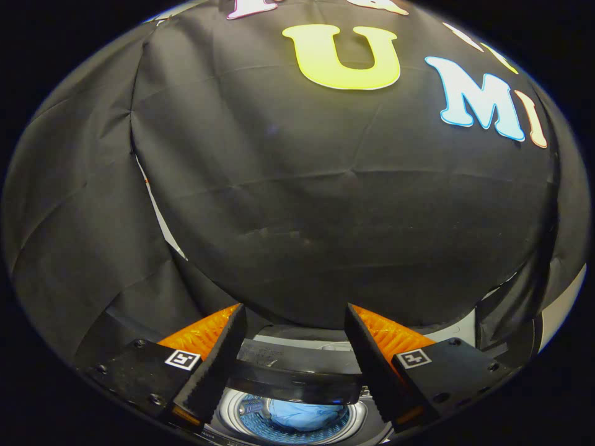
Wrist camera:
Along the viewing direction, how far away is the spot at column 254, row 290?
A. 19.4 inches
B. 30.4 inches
B.
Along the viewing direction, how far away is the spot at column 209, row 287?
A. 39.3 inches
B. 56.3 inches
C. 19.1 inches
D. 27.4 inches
D.
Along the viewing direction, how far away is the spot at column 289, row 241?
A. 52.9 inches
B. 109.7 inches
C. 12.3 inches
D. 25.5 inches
D.
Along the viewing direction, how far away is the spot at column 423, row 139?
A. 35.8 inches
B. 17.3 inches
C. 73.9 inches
B.
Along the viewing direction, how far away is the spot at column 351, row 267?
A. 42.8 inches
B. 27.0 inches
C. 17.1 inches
B.
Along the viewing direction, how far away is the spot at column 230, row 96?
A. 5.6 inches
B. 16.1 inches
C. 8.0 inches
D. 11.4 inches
B.
